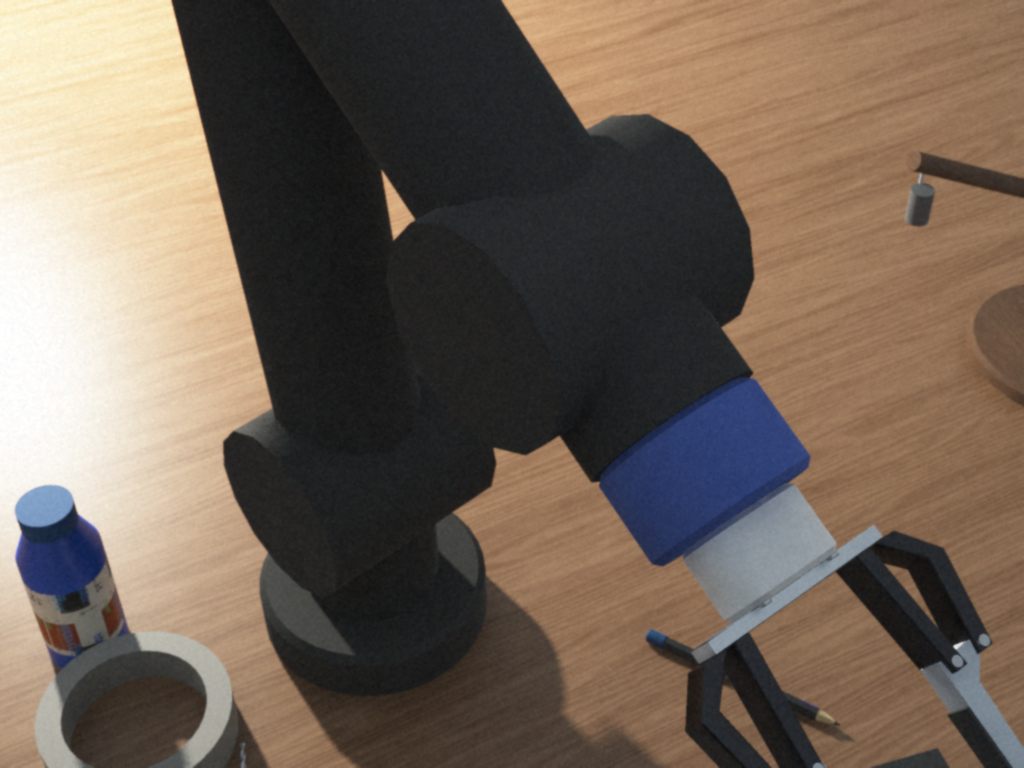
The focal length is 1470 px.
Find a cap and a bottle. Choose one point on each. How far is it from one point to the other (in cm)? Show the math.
Cap: at (919, 204), depth ~ 84.3 cm
Bottle: at (66, 574), depth ~ 76.8 cm
Offset in the image plane ~ 50.9 cm
Depth offset = 84.3 - 76.8 = 7.5 cm
Total distance = sqrt(offset in the image plane**2 + depth offset**2) = sqrt(50.9**2 + 7.5**2) = 51.4 cm
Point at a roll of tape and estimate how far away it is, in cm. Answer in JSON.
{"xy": [131, 665], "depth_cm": 80.7}
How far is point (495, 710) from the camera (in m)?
0.797
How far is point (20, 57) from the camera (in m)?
1.322
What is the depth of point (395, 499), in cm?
72.8
